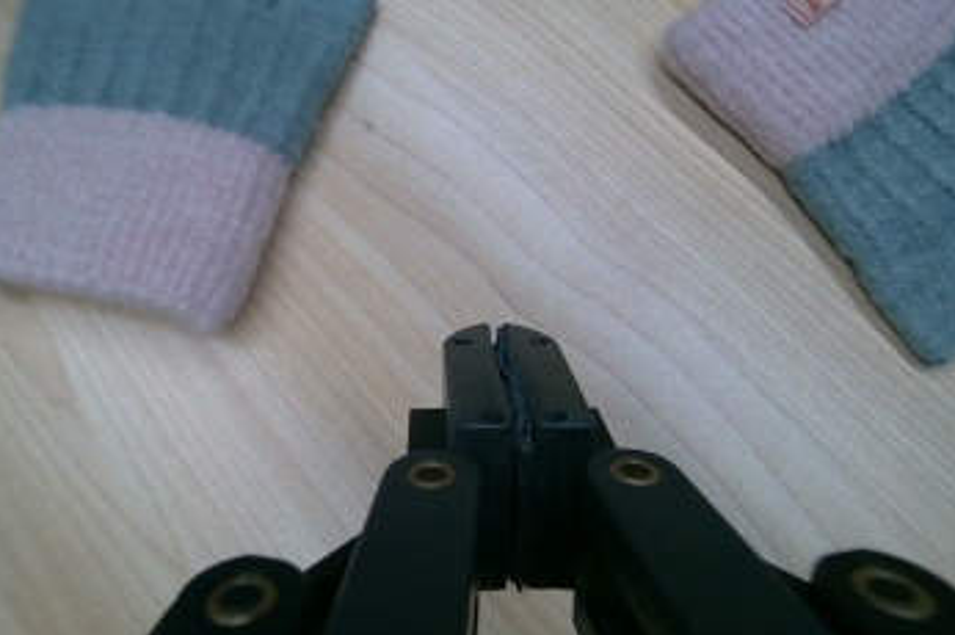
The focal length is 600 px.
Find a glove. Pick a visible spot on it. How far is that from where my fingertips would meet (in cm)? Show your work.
Where the fingertips would meet: at (490, 366), depth: about 11.2 cm
Glove: at (166, 95), depth: about 17.4 cm
Ahead = object depth - fingertip depth = 17.4 - 11.2 = 6.2 cm
Right of the fingertips: about -9.0 cm
Down from the fingertips: about -7.5 cm
Straight-line distance = sqrt(ahead^2 + right^2 + down^2) = sqrt(6.2^2 + (-9.0)^2 + (-7.5)^2) = 13.3 cm
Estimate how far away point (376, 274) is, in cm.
16.5
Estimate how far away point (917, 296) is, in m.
0.155
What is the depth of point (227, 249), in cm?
16.0
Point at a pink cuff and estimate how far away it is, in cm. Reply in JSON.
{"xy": [120, 213], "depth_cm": 16.0}
